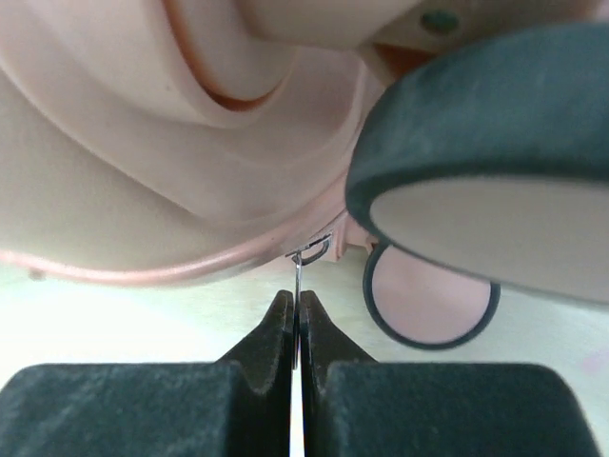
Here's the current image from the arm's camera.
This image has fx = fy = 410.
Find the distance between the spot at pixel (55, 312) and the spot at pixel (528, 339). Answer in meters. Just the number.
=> 0.270
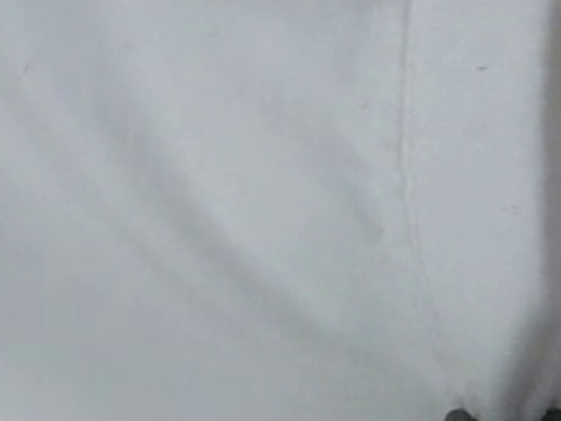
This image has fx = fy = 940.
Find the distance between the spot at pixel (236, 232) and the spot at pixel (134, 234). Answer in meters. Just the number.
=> 0.024
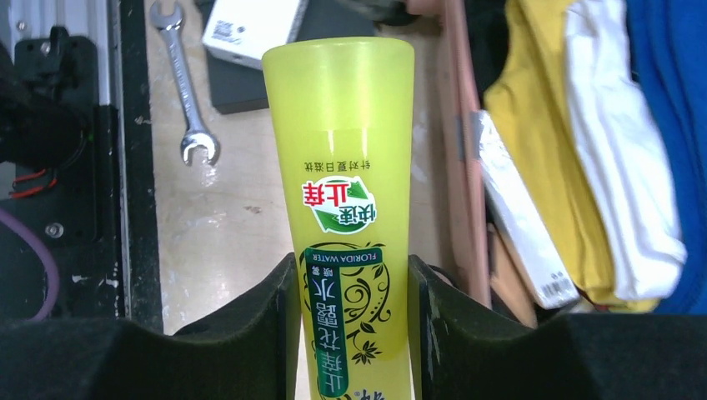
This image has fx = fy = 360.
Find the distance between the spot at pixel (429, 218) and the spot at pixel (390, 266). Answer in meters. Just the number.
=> 0.234
